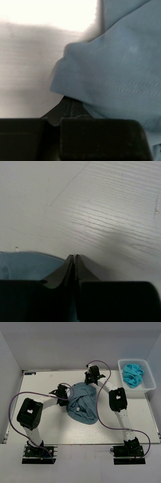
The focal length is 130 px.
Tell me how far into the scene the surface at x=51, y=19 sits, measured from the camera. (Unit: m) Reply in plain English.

Roughly 0.118 m.

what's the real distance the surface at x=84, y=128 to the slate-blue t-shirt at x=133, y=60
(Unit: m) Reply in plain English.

Estimated: 0.091 m.

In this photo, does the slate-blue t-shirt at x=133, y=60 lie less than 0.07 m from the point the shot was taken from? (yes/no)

no

